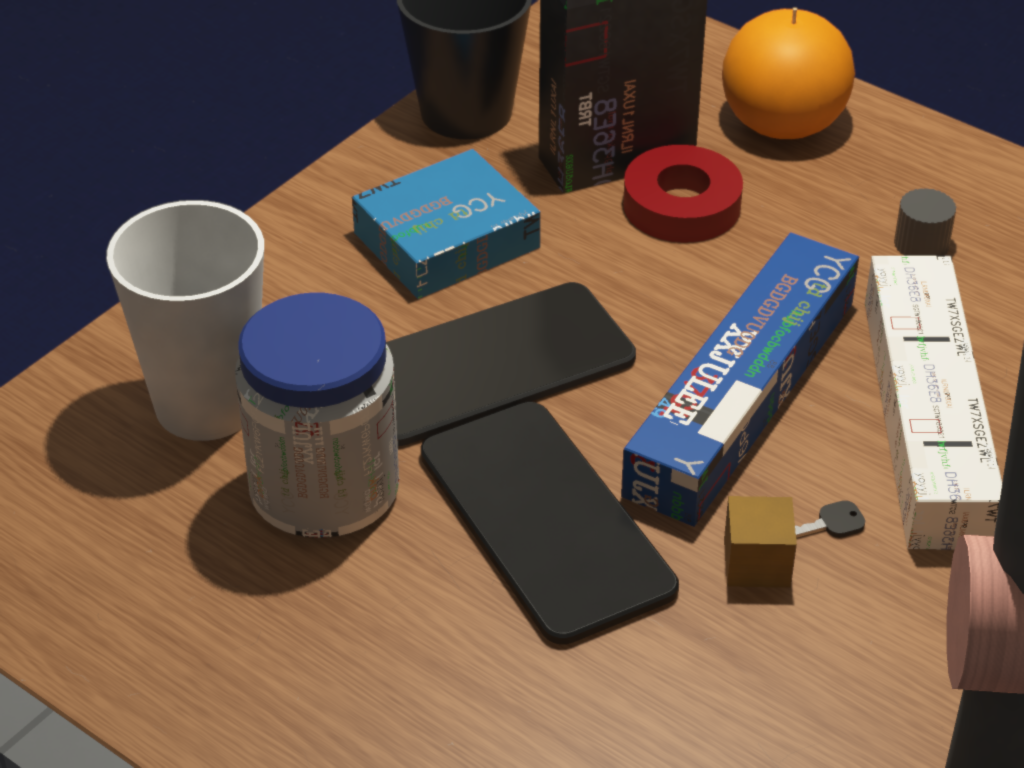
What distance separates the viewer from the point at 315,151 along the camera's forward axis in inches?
106.05

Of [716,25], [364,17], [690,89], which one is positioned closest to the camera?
[690,89]

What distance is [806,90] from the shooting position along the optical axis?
1.282m

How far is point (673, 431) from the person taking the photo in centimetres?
109.0

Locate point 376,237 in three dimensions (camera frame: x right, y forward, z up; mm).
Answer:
(-79, 1238, 85)

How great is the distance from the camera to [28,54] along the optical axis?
112.22 inches

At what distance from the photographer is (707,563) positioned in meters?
1.073

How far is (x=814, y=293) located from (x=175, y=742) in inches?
16.87

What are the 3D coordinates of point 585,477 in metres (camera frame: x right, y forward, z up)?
(0.038, 1.106, -0.049)

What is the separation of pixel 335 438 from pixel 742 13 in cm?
200.6

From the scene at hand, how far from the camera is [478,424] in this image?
1.135m

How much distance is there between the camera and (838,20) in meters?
2.910

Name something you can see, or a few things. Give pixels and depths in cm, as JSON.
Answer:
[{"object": "phone", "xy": [549, 523], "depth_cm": 108.2}, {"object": "jar", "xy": [318, 414], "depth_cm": 102.3}]

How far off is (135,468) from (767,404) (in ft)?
1.106

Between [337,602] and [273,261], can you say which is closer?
[337,602]

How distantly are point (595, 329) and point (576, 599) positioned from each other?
200mm

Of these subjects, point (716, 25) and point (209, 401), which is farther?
point (716, 25)

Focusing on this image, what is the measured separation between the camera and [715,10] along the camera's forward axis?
2.928m
